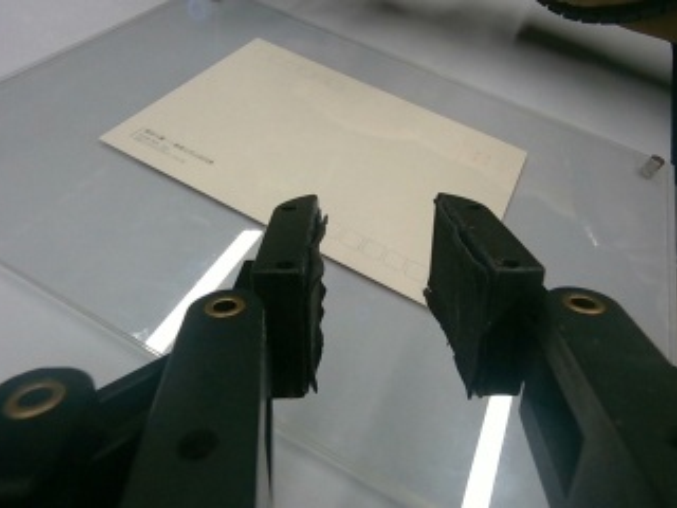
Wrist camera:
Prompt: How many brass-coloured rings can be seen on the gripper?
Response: There are three brass-coloured rings on the gripper.

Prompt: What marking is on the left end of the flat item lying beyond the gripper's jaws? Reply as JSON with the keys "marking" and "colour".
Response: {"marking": "small lines of printed text", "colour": "dark"}

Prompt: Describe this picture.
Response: A black two-jaw gripper reaches over a clear, shiny sheet with a cream envelope or card lying on it.

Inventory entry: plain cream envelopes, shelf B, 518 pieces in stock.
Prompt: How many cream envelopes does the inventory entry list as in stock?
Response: The entry lists 518 pieces in stock.

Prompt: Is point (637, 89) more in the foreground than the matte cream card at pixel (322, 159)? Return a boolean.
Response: false

